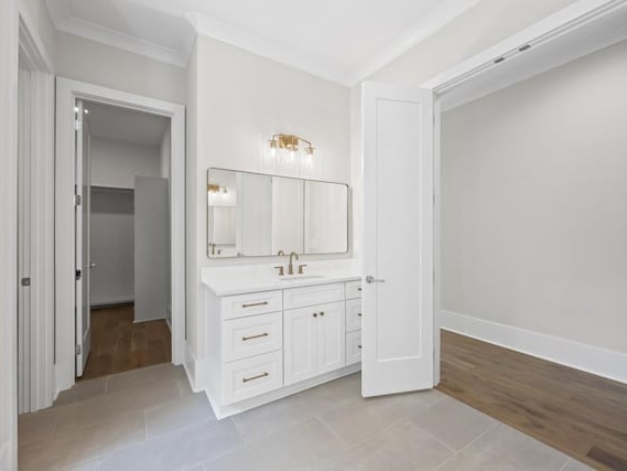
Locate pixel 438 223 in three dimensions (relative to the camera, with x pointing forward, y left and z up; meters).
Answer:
(2.39, -0.99, 0.10)

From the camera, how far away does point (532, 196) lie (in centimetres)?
300

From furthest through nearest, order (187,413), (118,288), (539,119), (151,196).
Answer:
(118,288) → (151,196) → (539,119) → (187,413)

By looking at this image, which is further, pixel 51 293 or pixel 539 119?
pixel 539 119

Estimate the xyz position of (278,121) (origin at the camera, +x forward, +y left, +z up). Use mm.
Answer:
(2819, 322, 1048)

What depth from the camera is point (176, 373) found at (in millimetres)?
2687

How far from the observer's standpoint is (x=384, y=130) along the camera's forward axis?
7.27ft

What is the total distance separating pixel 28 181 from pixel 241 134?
1.50 metres

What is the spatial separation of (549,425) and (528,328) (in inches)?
53.6

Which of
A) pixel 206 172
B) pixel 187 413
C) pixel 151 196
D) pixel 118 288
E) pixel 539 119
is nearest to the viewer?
pixel 187 413

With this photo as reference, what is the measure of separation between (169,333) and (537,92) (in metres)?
4.87

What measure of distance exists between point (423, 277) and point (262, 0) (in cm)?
236

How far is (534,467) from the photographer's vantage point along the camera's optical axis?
1.52 m

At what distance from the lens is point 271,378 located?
6.99 feet

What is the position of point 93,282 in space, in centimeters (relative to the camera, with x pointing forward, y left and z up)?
(518, 367, -79)

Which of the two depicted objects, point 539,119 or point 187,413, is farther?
point 539,119

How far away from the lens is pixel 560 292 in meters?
2.79

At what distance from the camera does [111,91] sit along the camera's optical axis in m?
2.53

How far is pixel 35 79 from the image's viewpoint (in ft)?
7.00

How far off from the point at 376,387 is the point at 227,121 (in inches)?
94.2

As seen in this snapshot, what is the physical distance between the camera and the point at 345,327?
2.49 metres

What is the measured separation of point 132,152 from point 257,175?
357 centimetres

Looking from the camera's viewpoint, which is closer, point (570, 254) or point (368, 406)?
point (368, 406)
